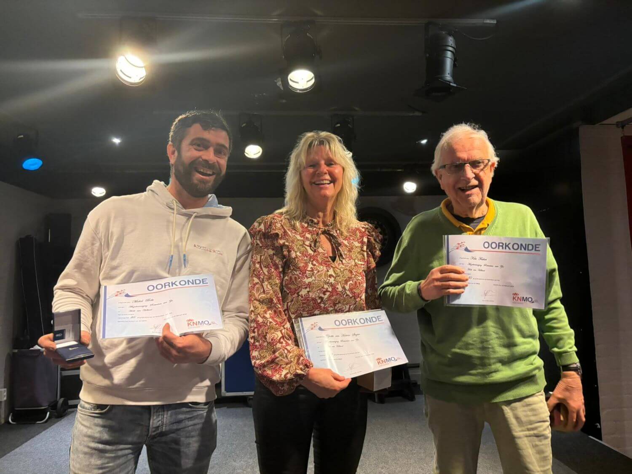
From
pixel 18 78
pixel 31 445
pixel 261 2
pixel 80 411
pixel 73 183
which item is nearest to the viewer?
pixel 80 411

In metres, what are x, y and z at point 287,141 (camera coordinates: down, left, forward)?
(-1.00, 0.30, 4.32)

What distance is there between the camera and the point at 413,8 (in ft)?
7.45

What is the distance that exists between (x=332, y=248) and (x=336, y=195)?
0.66ft

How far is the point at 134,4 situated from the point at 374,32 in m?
1.34

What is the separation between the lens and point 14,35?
238 centimetres

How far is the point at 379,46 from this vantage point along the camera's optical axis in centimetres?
260

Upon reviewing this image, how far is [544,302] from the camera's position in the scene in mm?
1229

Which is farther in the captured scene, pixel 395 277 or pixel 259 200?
pixel 259 200

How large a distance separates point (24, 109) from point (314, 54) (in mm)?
2515

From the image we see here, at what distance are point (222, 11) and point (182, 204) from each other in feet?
4.68

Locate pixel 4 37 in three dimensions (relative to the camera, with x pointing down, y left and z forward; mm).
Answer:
(-1158, 1813, 2396)

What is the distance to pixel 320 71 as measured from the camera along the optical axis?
289 cm

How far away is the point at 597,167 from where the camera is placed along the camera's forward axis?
3.43m

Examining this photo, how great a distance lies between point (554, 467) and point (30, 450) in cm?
410

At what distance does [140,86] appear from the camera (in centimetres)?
252

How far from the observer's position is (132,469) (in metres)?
1.23

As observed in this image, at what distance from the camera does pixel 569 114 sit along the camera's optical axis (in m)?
3.53

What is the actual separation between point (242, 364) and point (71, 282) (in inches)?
145

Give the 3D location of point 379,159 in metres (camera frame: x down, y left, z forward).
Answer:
(-0.92, -0.76, 4.92)

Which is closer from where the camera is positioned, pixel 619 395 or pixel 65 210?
pixel 619 395

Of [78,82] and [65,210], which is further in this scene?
[65,210]

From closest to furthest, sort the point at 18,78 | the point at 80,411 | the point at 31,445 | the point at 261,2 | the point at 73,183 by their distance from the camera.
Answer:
1. the point at 80,411
2. the point at 261,2
3. the point at 18,78
4. the point at 31,445
5. the point at 73,183
